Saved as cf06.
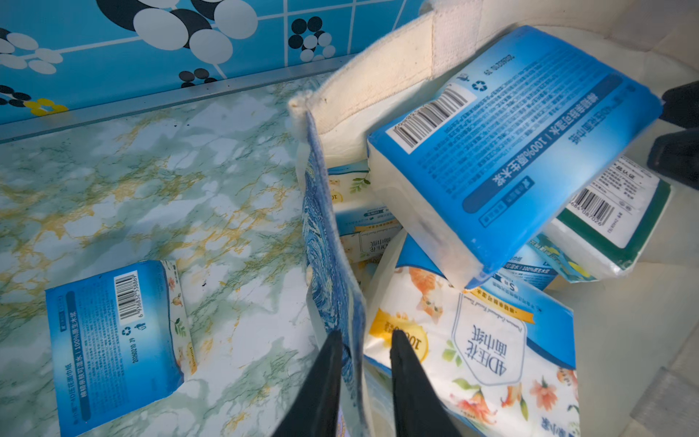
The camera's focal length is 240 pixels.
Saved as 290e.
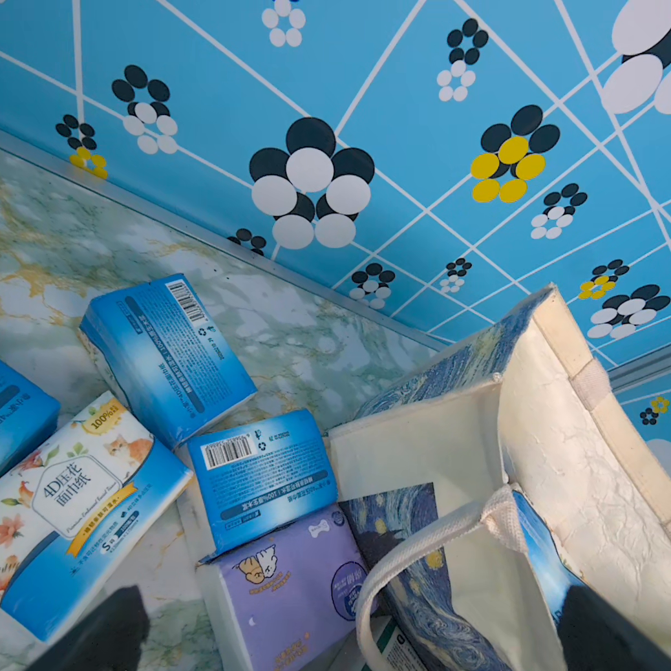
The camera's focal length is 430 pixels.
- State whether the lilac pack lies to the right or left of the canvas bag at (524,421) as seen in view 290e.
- Left.
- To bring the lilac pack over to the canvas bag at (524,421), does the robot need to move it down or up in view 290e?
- Up.
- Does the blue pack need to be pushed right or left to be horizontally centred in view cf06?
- Left.
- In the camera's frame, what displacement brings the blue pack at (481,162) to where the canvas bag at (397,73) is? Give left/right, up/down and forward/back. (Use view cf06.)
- Left: 4.1 centimeters; up: 4.3 centimeters; forward: 0.4 centimeters.
